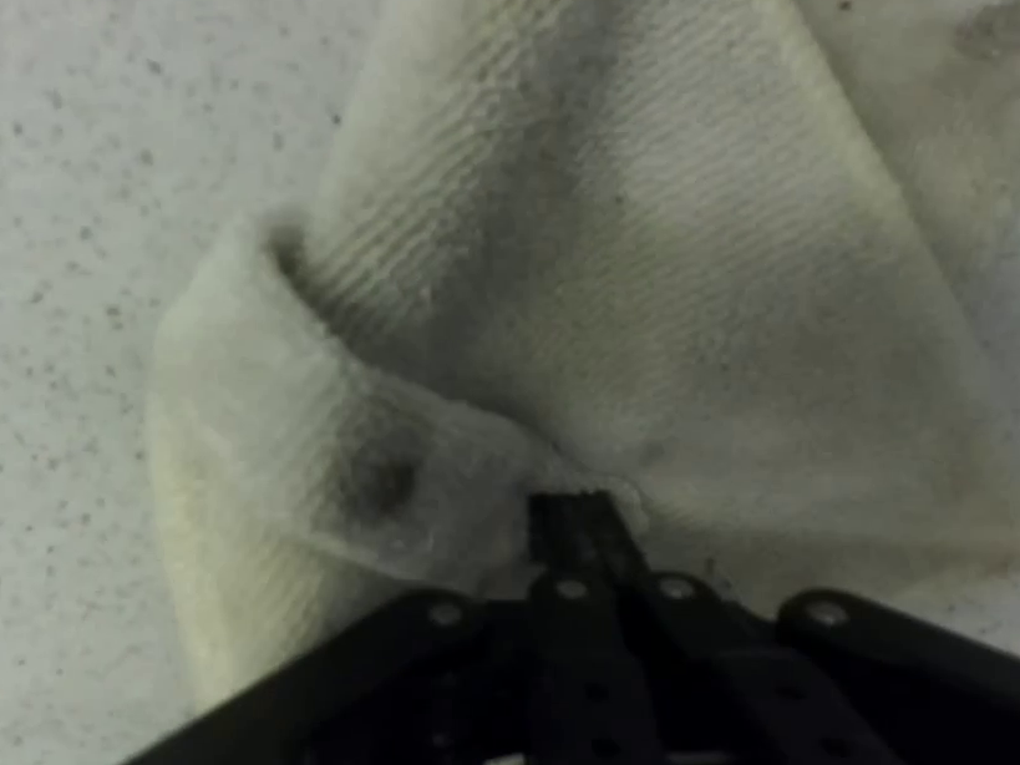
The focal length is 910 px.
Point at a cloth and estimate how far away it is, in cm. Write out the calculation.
Location: (676, 178)
Edges: (156, 342), (974, 342)
Apparent size = 974 − 156 = 818 px
Physical size ≈ 14.4 cm
Depth = focal length × physical size / apparent size = 910 × 14.4 / 818 = 16.0 cm
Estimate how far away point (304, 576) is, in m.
0.147
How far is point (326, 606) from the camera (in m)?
0.147
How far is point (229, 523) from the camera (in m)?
0.152
